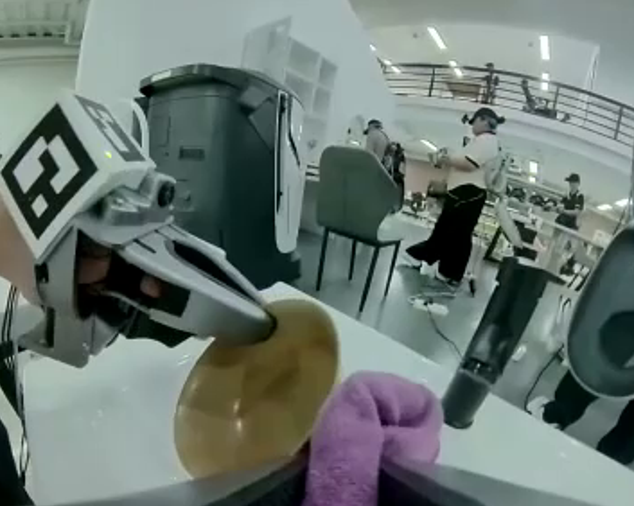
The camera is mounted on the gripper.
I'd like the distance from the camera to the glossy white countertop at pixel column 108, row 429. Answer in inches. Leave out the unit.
7.1
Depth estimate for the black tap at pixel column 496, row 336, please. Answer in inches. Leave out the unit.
6.8
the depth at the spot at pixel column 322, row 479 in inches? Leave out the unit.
3.0
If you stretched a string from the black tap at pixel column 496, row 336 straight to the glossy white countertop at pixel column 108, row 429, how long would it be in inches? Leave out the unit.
13.7
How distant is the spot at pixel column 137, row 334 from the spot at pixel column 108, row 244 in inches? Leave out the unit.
3.6
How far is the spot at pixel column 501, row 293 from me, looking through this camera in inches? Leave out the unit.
7.2
